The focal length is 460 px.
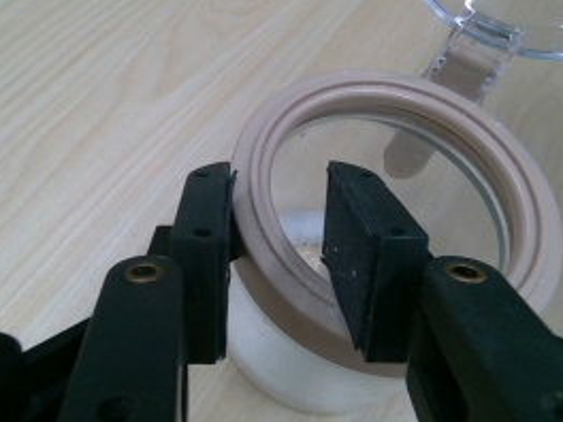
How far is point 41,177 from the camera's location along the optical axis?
0.665 feet

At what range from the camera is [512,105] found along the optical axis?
0.270 metres

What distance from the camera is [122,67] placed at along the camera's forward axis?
0.795 feet

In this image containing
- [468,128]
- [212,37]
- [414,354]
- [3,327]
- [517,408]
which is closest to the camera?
[517,408]

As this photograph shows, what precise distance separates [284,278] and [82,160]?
15.2 cm

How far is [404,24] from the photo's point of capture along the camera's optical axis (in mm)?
293

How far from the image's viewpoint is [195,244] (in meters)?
0.078

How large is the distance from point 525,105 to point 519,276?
204mm

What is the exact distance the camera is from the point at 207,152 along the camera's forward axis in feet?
0.730

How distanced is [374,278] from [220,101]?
0.180 m

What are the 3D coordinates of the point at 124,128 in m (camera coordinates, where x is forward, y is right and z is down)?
(0.223, -0.077, -0.041)

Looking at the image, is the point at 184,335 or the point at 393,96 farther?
the point at 393,96

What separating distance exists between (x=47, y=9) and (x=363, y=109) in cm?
21.8

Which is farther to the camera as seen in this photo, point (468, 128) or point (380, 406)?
point (380, 406)

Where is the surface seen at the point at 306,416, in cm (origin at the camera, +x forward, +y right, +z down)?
(17.1, 0.9, 7.5)

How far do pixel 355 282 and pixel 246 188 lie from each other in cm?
3.2

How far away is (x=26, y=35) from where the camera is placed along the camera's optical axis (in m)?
0.245

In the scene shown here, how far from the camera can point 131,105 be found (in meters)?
0.231

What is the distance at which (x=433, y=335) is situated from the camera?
0.075 metres

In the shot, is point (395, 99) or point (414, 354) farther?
point (395, 99)

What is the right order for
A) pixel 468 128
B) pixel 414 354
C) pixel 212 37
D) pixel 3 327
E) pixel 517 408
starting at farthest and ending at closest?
pixel 212 37 → pixel 3 327 → pixel 468 128 → pixel 414 354 → pixel 517 408

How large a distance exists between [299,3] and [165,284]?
0.263 m

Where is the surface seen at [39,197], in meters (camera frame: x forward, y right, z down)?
(0.198, -0.108, -0.006)
